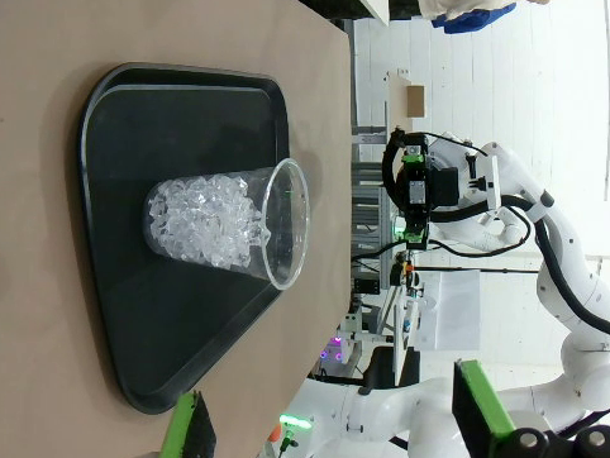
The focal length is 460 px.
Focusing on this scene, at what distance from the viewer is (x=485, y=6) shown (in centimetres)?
193.4

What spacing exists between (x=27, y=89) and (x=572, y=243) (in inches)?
28.46

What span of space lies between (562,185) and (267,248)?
3395 mm

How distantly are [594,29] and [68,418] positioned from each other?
146.78 inches

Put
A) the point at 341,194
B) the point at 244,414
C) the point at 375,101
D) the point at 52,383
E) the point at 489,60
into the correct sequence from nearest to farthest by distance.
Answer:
the point at 52,383 → the point at 244,414 → the point at 341,194 → the point at 489,60 → the point at 375,101

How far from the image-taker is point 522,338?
11.320ft

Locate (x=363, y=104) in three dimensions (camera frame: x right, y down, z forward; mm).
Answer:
(473, -1029, 3637)

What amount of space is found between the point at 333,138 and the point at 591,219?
309.8 cm

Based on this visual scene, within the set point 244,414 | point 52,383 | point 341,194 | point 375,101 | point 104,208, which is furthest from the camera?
point 375,101

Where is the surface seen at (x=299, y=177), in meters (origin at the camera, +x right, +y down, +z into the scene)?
(-0.004, -0.038, 0.339)

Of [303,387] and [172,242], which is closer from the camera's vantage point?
[172,242]

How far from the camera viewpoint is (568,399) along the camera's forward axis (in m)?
0.652

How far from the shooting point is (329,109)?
0.751 m

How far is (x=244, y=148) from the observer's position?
1.554ft

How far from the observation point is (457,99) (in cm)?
332.2

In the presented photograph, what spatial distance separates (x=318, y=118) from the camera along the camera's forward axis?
2.289 ft

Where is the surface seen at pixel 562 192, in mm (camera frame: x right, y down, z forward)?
(1951, -300, 3091)

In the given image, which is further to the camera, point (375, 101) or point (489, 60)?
point (375, 101)

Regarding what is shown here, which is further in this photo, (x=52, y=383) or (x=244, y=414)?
(x=244, y=414)

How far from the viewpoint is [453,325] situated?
2.243 metres

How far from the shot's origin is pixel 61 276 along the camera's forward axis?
0.843ft

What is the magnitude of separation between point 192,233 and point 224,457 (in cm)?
29.9

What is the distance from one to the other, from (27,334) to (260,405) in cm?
37.8
